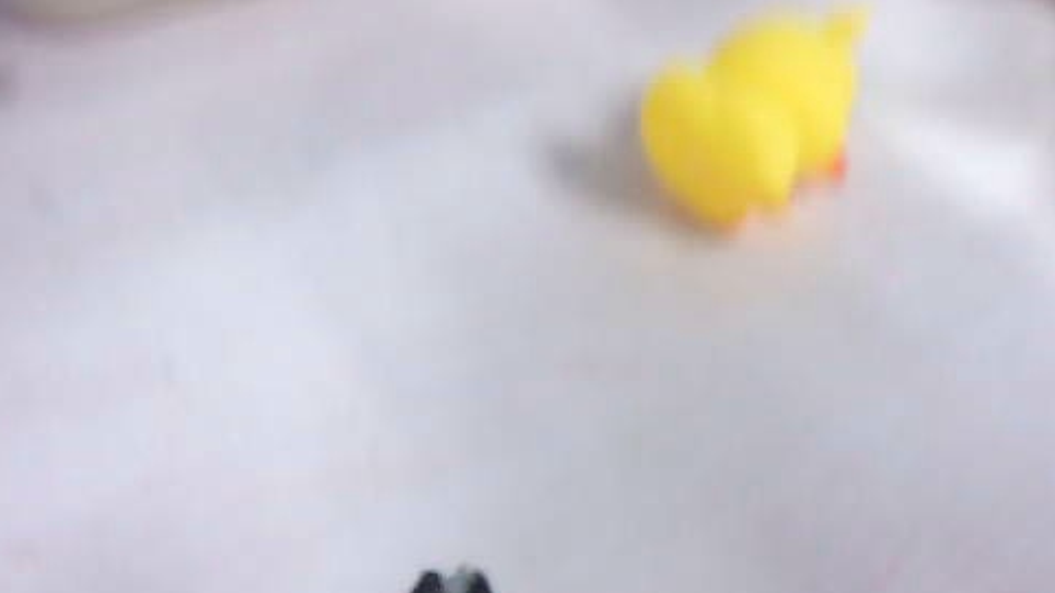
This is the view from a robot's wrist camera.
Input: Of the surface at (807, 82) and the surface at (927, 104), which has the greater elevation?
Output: The surface at (807, 82)
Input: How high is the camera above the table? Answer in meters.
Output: 0.170 m
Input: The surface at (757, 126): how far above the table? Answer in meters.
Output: 0.033 m
